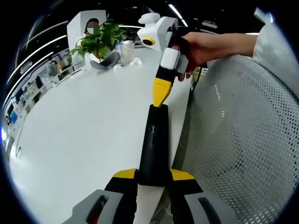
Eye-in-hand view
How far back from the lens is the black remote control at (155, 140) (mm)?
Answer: 136 millimeters.
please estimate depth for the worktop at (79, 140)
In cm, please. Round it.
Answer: 15 centimeters from the camera.
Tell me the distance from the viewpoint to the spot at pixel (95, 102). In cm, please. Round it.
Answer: Around 24 centimeters.
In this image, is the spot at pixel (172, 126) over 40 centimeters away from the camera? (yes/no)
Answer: No
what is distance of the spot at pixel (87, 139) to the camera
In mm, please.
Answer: Looks like 157 millimeters.
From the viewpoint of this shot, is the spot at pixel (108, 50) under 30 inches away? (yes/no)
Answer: Yes
